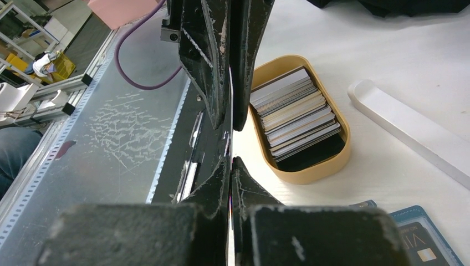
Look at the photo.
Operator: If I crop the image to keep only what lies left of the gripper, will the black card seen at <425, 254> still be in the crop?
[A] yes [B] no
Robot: [B]
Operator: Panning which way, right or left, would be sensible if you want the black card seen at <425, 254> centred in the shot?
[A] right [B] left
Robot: [A]
